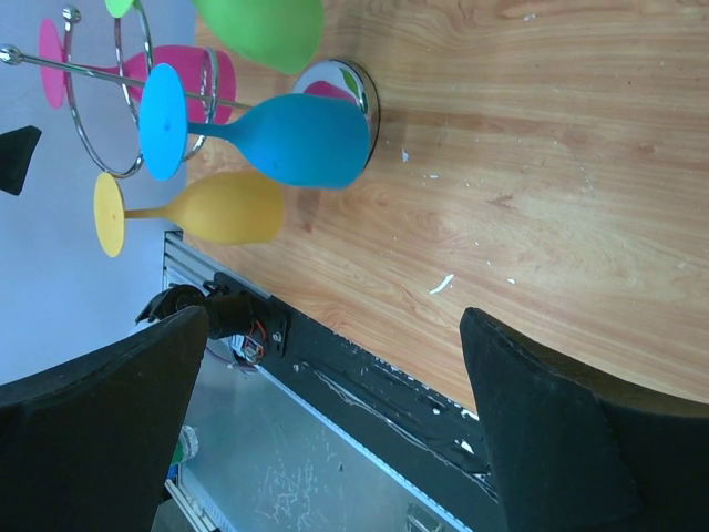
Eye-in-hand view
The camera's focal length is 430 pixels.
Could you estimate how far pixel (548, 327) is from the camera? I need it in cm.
I'd estimate 36.1 cm.

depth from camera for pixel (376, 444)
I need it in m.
Pixel (376, 444) sits about 0.508 m away.

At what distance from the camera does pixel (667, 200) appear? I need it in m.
Looks like 0.297 m.

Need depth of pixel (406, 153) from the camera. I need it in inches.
Pixel (406, 153) sits about 17.5 in away.

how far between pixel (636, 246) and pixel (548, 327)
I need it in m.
They're about 0.093 m apart.

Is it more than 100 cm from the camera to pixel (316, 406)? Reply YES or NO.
NO

